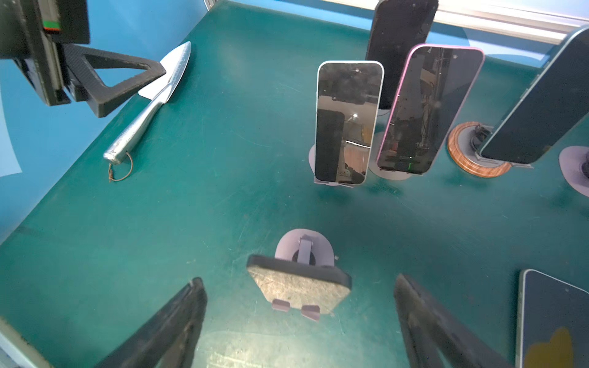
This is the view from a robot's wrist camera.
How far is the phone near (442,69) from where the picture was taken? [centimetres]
Around 22 cm.
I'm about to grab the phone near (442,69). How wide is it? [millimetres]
Around 72 mm.
